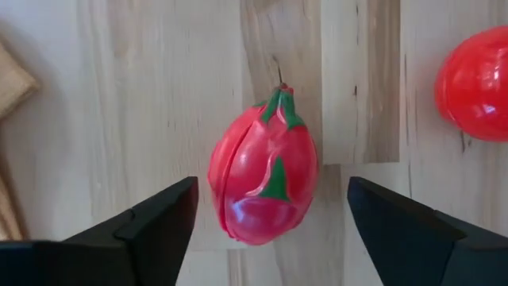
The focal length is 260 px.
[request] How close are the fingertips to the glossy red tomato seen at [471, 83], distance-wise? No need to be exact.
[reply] The glossy red tomato seen at [471, 83] is 10 centimeters away.
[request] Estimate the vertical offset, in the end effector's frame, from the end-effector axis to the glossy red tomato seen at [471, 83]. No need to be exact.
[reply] The TCP, moving up or down in the tool frame to center on the glossy red tomato seen at [471, 83], needs to go 4 centimeters up.
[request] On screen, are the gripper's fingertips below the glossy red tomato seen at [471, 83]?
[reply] Yes.
